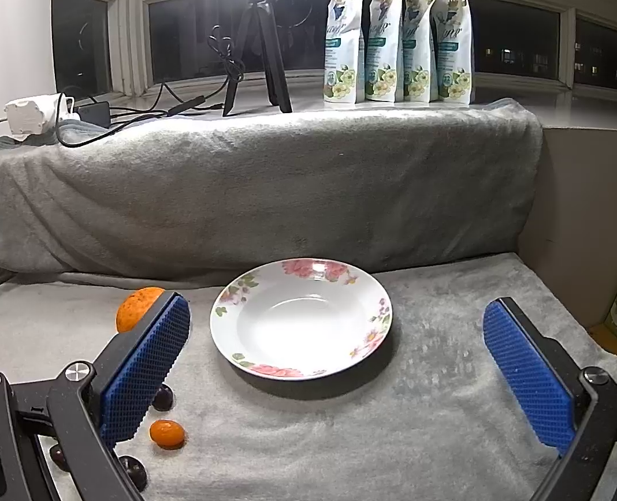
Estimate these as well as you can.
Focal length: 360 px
Find the distance between point (586,433) and the camera. Measure in centimeters. -> roughly 4.9 centimetres
Find the distance between point (551,365) and the camera. Measure in centimeters. -> roughly 7.2 centimetres
Find the distance between point (44,302) and the camera. Measure in centimeters. -> roughly 40.1 centimetres
Find the distance between point (580,219) and the camera. Measure in centimeters. -> roughly 44.8 centimetres
